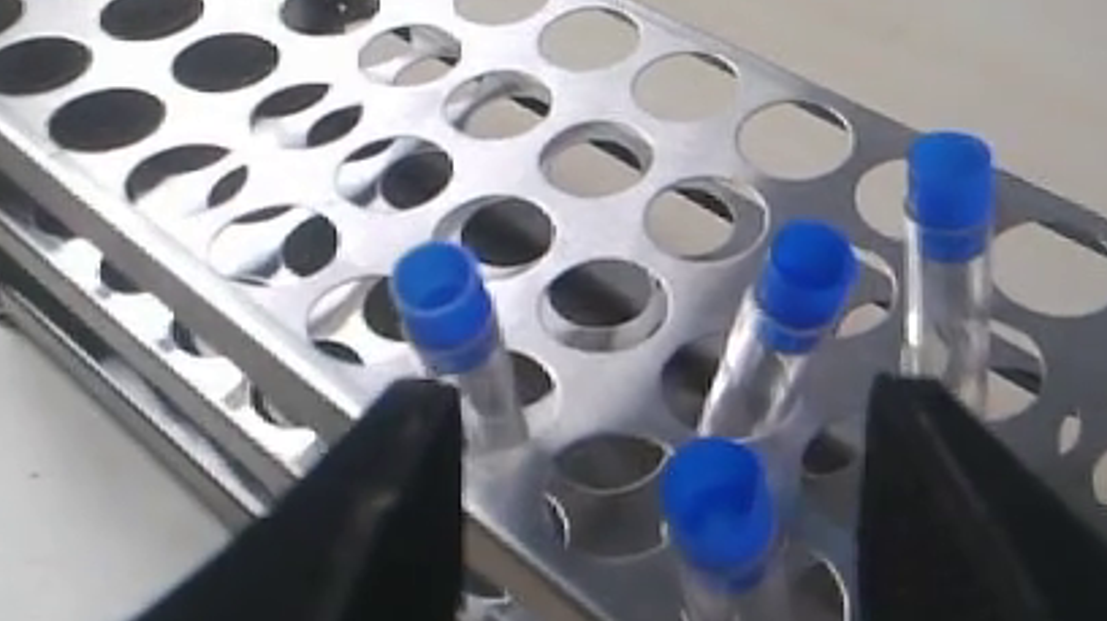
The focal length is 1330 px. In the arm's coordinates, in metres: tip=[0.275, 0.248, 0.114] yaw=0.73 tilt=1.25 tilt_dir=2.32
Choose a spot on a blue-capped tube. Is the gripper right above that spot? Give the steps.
Blue-capped tube: at (950, 169)
Where the gripper would land: below the image
Gap right in the image ≈ 0.037 m
Gap up in the image ≈ 0.061 m
Image right, in the arm's axes = (cos(yaw), sin(yaw)) = (cos(0.73), sin(0.73)) = (0.745, 0.667)
Image up, in the arm's axes = (-sin(yaw), cos(yaw)) = (-0.667, 0.745)
Move = gap right * image right + gap up * image up = 0.037 * (0.745, 0.667) + 0.061 * (-0.667, 0.745) = (-0.013, 0.070) m
Goal = tip + move = (0.275, 0.248) + (-0.013, 0.070) = (0.262, 0.318) m
Distance to move = sqrt((-0.013)^2 + 0.070^2) = 0.071 m
Lined up (within 0.02 m)? 0.071 >= 0.02, so no
